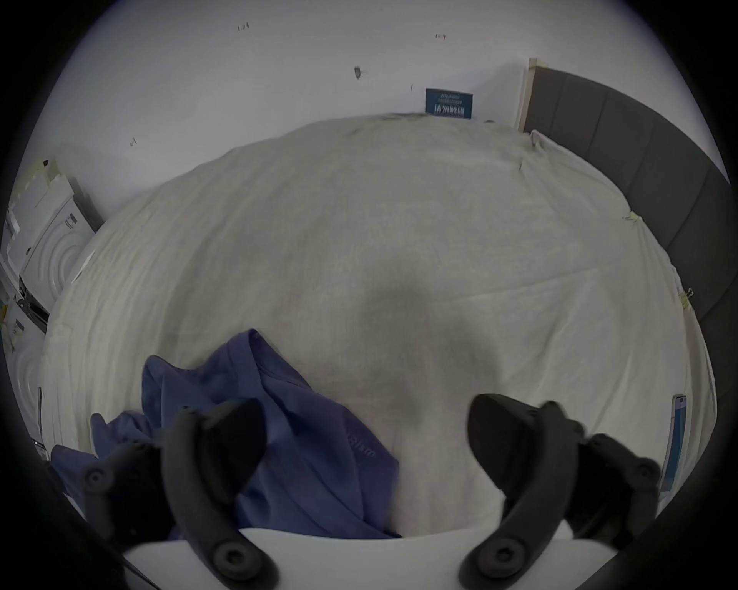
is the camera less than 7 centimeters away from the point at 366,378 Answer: No
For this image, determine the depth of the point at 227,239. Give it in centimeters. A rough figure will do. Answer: 22 centimeters
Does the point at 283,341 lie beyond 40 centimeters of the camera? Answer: No
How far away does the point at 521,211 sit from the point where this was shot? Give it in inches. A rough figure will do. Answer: 8 inches
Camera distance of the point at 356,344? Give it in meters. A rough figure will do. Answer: 0.14 meters
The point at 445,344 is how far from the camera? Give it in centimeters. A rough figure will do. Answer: 14 centimeters
